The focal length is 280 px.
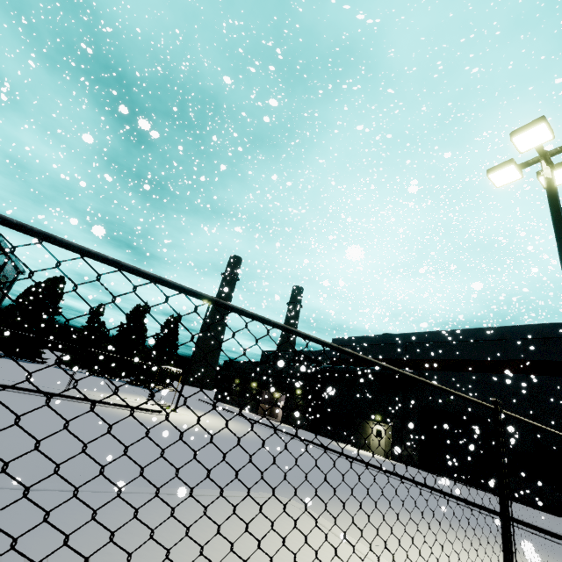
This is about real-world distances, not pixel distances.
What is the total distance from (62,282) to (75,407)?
149 ft

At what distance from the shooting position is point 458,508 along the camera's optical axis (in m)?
12.8

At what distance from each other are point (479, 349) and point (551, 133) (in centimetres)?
1963

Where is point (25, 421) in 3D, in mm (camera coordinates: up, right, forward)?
(-5349, -9714, 10664)

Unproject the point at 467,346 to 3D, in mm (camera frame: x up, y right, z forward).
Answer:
(-5267, 15024, 22625)

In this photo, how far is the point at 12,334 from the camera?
45.9m

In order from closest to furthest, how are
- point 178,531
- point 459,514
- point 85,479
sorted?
point 178,531, point 85,479, point 459,514

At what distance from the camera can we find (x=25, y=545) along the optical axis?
3.77m

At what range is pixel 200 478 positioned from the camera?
8.93 metres

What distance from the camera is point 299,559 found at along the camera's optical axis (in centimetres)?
496

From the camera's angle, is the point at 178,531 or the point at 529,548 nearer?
the point at 529,548

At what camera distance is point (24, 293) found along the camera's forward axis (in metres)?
60.4

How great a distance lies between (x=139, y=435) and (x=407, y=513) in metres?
11.4

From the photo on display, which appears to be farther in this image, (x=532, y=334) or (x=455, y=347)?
(x=455, y=347)

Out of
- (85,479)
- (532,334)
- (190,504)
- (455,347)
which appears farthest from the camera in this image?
(455,347)

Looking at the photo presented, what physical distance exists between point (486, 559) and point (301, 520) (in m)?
5.51

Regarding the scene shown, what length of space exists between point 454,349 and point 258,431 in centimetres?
1781

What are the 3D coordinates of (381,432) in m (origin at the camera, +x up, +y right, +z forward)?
(-13.91, 9.23, 25.80)

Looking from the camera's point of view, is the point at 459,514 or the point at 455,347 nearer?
the point at 459,514

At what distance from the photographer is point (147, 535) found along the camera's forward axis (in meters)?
4.65

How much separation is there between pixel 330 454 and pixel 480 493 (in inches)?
353

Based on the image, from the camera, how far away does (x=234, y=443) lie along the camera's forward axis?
16.2 metres

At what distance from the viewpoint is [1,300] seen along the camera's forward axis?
181 feet
